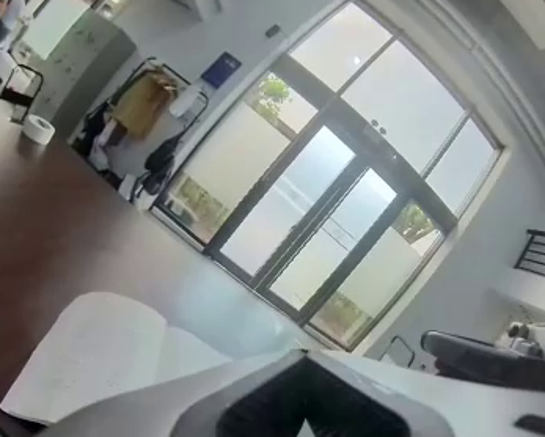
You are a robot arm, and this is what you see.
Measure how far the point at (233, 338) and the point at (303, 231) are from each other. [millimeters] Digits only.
2509
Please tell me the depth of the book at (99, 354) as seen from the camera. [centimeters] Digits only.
29.9
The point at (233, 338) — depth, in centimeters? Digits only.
59.4
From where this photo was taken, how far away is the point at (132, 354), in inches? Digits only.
13.1
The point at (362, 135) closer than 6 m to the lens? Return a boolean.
True
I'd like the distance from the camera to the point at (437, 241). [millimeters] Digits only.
3025
